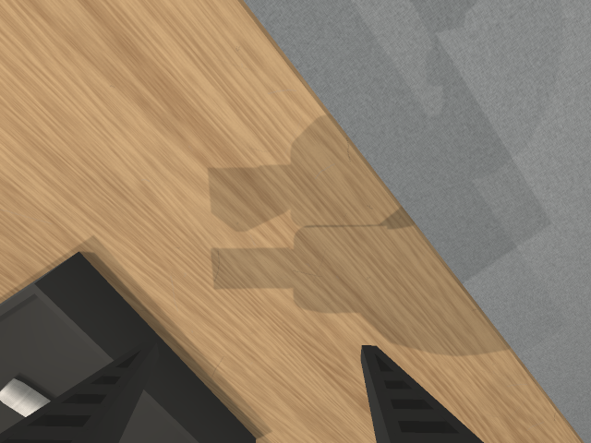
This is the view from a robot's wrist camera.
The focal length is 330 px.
fingertip distance (the plug at column 22, row 398): 17.6 centimetres.
fingertip distance (the point at column 294, row 300): 7.7 centimetres.
fingertip distance (the point at column 329, row 185): 8.8 centimetres.
fingertip distance (the point at column 168, row 22): 13.9 centimetres.
